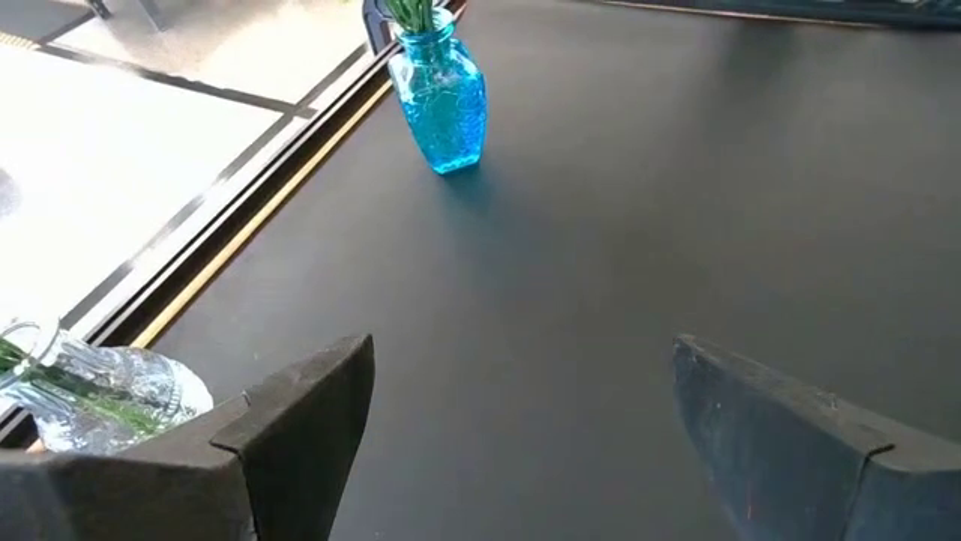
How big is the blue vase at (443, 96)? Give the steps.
Actual size ~ 12.0 cm
Edge pixels: (416, 33), (473, 163)
Apparent size = sqrt((473 - 416)**2 + (163 - 33)**2) = 142 px
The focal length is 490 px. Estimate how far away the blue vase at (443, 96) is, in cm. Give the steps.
Distance from the camera = focal length * actual size / apparent size = 490 * 12.0 / 142 = 41.4 cm
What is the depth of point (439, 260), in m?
0.391
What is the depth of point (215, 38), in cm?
273.0
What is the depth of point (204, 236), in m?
0.422
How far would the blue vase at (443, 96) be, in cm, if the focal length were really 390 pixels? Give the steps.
Distance from the camera = focal length * actual size / apparent size = 390 * 12.0 / 142 = 33.0 cm
